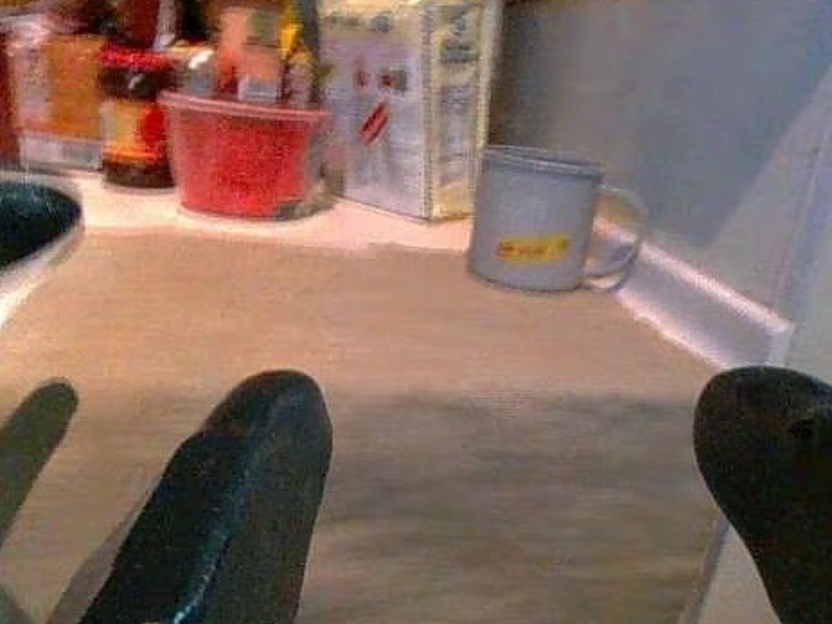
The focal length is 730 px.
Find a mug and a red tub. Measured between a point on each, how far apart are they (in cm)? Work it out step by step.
Mug: at (536, 207), depth ≈ 44.4 cm
Red tub: at (243, 159), depth ≈ 53.3 cm
Offset in the image plane ≈ 21.3 cm
Depth offset = 53.3 - 44.4 = 8.9 cm
Total distance = √(offset in the image plane² + depth offset²) = √(21.3² + 8.9²) = 23.1 cm
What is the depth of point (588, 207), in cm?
45.4
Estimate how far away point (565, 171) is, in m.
0.436
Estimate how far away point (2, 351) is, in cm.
28.7
